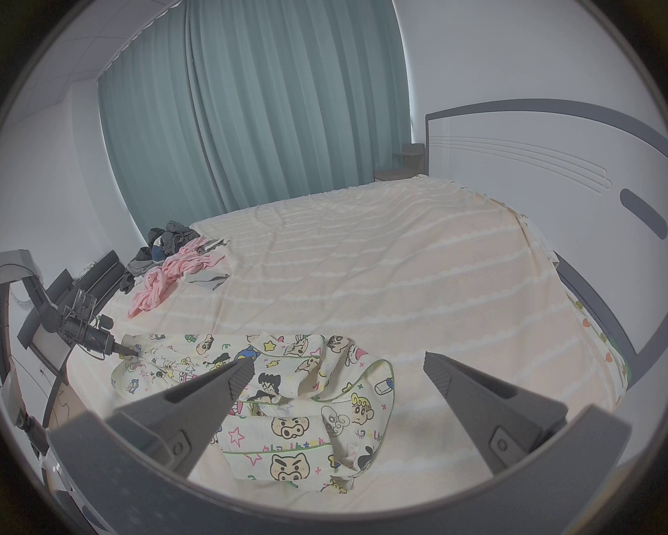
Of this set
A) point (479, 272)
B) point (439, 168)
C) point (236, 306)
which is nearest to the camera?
point (479, 272)

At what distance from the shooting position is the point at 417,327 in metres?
0.29

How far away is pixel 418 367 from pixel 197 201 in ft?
6.95

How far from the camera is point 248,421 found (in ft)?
0.65

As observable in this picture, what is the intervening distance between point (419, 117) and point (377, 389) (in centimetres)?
160.7

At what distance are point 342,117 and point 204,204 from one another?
4.899 ft

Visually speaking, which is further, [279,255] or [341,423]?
[279,255]

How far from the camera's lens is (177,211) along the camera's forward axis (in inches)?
61.08

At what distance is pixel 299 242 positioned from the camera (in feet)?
2.10

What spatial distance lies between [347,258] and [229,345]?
356 millimetres

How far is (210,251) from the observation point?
2.413 ft

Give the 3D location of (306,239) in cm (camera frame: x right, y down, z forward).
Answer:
(-10.0, -10.2, 65.0)

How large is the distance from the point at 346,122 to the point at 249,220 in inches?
41.13

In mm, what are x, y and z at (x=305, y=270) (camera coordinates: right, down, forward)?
(-79, 8, 494)

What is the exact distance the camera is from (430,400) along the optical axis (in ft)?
0.64

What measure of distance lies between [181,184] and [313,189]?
1365 millimetres

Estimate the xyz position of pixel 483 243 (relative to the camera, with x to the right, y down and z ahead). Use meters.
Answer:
(0.343, -0.055, 0.344)

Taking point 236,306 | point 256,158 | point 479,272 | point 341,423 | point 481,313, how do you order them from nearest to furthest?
point 341,423, point 481,313, point 479,272, point 236,306, point 256,158

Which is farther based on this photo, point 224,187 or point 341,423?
point 224,187

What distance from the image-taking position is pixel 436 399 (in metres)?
0.19

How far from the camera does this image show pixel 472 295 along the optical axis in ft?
0.95

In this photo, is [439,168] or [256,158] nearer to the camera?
[439,168]

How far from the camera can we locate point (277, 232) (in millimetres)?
755
